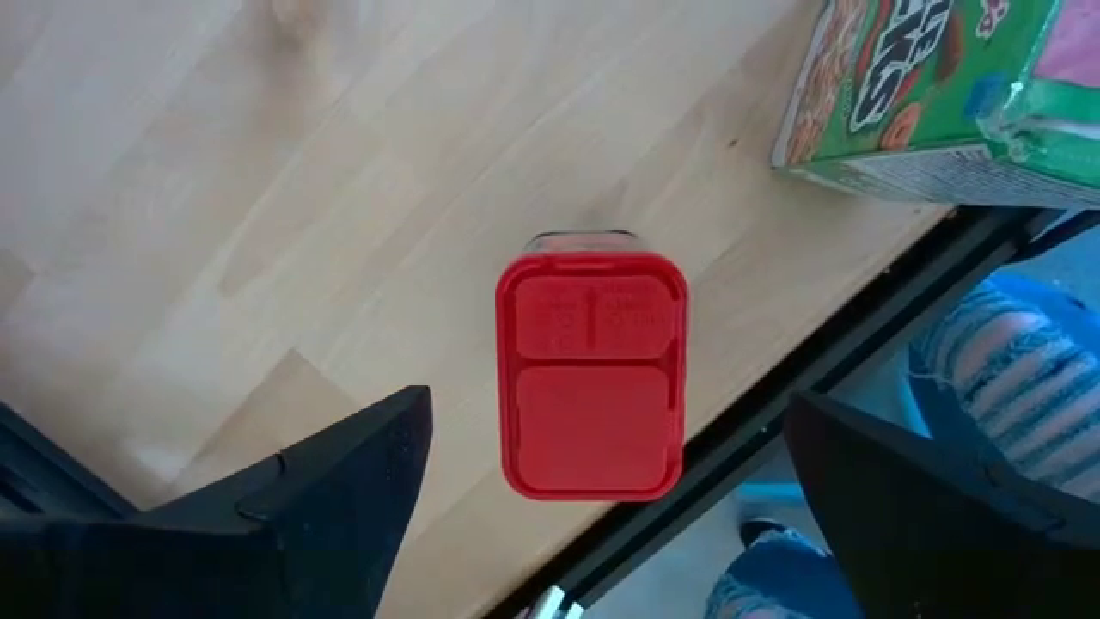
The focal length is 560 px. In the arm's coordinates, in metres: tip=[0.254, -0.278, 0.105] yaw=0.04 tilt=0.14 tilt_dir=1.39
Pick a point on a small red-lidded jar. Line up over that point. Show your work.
Small red-lidded jar: pixel (590, 293)
Where the gripper would land: (592, 366)
Offset right in the picture ≈ 0.000 m
Offset up in the picture ≈ 0.018 m
Picture right, in the arm's axes = (cos(yaw), sin(yaw)) = (cos(0.04), sin(0.04)) = (0.999, 0.040)
Picture up, in the arm's axes = (-sin(yaw), cos(yaw)) = (-0.040, 0.999)
Move = offset right × picture right + offset up × picture up = 0.000 × (0.999, 0.040) + 0.018 × (-0.040, 0.999) = (-0.001, 0.018) m
Target = tip + move = (0.254, -0.278) + (-0.001, 0.018) = (0.253, -0.260) m
Distance to move = √((-0.001)² + 0.018²) = 0.018 m
Lined up before the move (within 0.02 m)? 0.018 < 0.02, so yes
